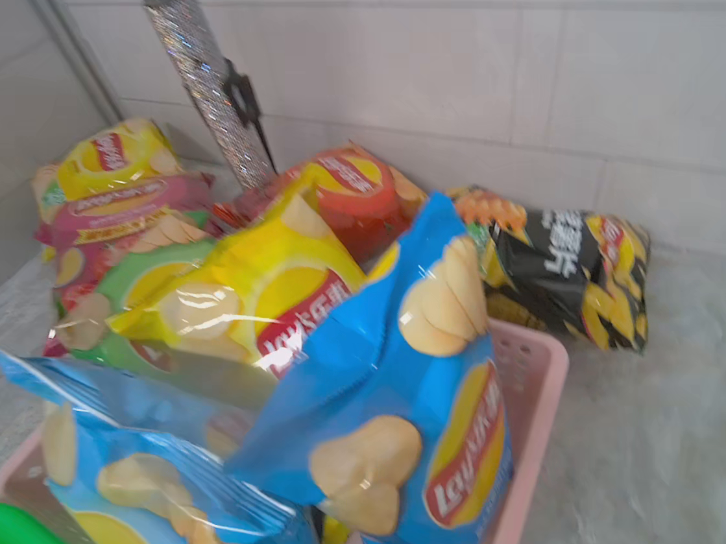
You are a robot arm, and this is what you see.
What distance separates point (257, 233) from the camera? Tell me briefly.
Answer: It's 11.7 in away.
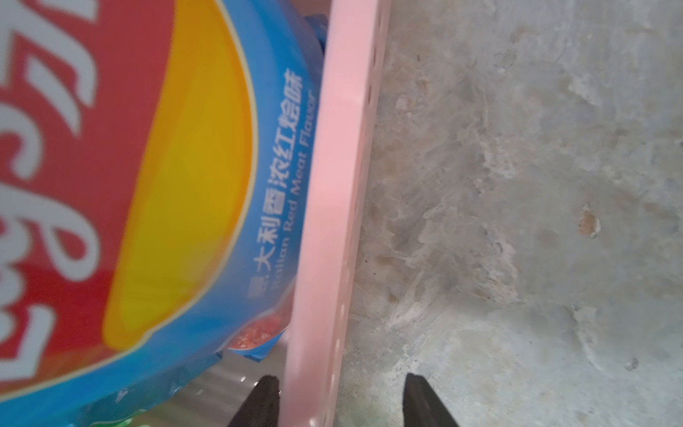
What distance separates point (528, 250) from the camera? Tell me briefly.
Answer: It's 5.1 in away.
